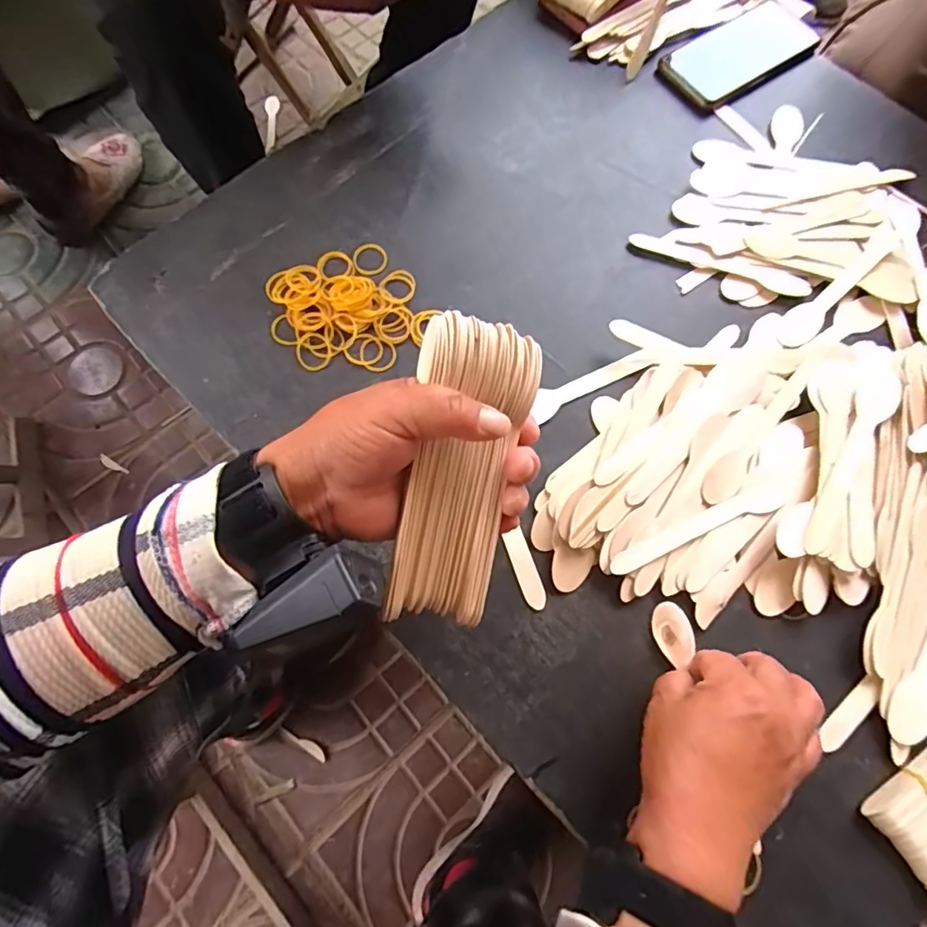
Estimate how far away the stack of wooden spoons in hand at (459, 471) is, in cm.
27.3
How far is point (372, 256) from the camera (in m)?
0.441
